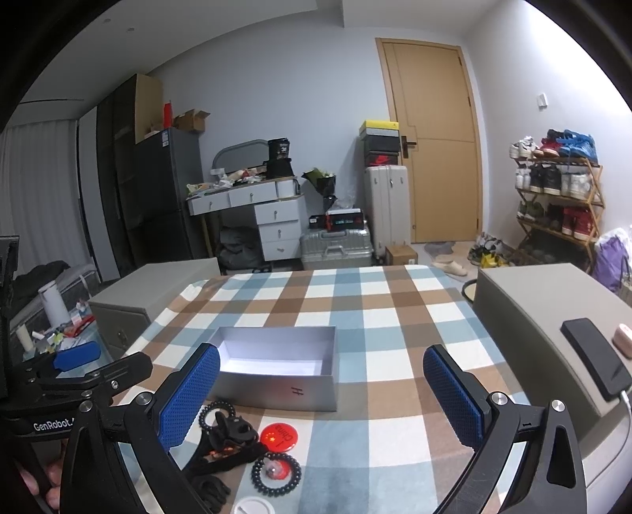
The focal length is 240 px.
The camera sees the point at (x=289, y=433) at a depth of 0.23 metres.
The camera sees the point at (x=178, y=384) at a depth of 0.07 metres.
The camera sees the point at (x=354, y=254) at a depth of 1.59 metres.
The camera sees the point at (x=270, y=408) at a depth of 0.27 metres.
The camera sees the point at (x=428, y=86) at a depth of 1.62 metres.
